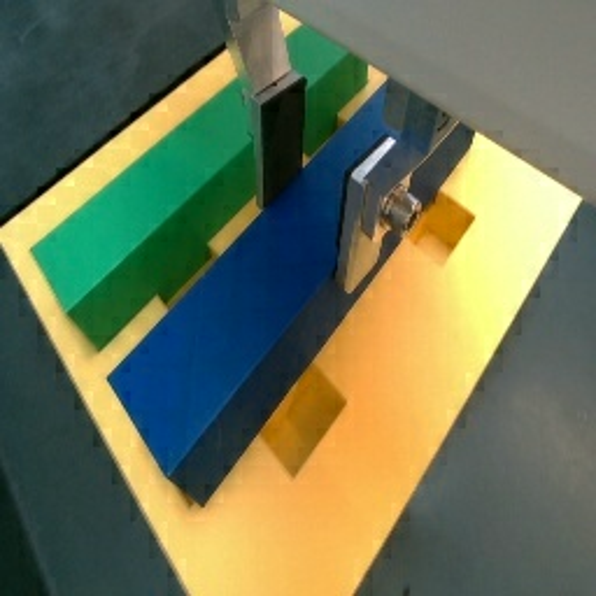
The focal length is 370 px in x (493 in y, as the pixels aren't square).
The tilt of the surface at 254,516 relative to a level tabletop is 1°.
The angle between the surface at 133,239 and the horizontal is 1°.
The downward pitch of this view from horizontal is 58°.
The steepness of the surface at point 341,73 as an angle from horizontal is 86°.
